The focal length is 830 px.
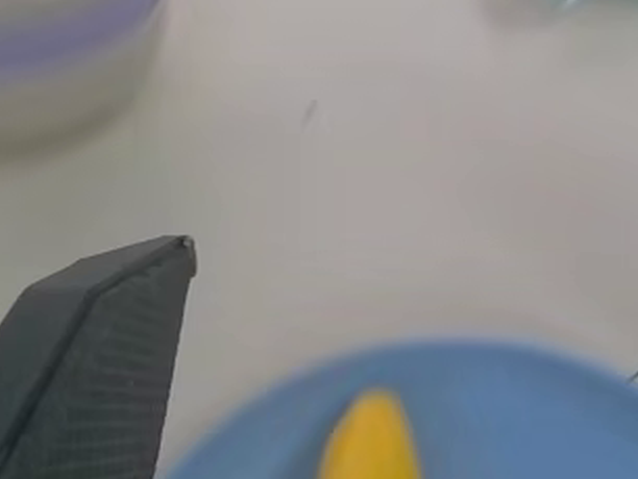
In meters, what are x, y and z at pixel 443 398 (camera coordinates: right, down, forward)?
(0.039, 0.049, 0.255)

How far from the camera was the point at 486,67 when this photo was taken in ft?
1.314

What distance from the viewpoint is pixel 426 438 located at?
9.80 inches

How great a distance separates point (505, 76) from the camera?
394 millimetres

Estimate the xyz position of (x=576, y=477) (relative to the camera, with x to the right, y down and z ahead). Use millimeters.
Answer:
(76, 70, 238)

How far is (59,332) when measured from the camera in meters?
0.072

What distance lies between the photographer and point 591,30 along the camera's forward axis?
41.9cm

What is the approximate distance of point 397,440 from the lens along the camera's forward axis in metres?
0.233

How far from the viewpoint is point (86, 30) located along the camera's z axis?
32.7cm

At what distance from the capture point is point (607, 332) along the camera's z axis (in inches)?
11.09

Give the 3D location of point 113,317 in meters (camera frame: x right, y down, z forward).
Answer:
(-0.019, 0.007, 0.080)

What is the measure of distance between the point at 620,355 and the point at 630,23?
223mm

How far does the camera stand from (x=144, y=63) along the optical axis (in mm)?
373

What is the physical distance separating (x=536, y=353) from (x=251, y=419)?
8.9cm
